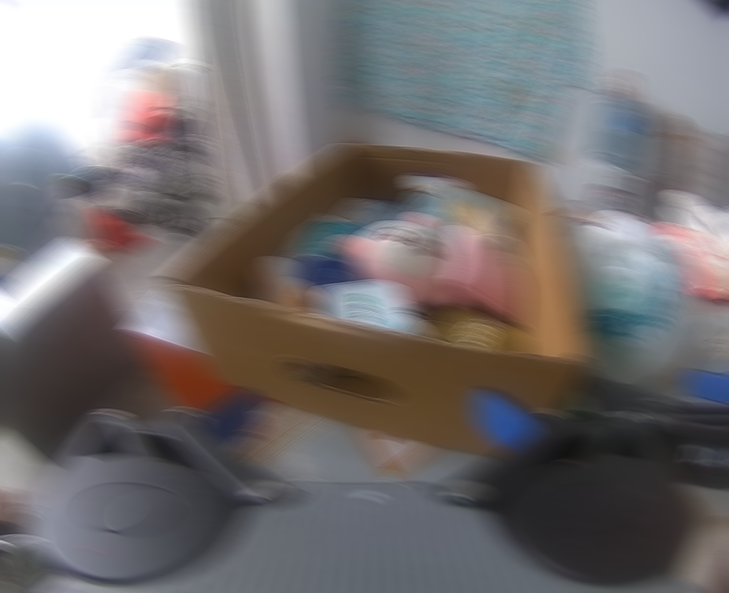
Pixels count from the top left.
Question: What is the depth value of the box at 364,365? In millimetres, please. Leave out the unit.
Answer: 200

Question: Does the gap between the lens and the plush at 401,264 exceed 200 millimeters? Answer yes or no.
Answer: yes

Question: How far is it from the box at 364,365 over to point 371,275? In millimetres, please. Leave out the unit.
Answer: 134

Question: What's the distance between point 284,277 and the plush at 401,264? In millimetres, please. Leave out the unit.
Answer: 110

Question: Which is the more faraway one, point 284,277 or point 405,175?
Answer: point 405,175

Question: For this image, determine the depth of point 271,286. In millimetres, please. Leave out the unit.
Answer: 304

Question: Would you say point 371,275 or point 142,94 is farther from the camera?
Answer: point 142,94

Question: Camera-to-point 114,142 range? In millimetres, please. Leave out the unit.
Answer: 1451

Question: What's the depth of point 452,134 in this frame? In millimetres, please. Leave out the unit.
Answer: 1651

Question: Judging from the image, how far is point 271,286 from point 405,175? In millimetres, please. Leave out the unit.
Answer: 297

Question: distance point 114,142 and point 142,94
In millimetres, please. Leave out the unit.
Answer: 387

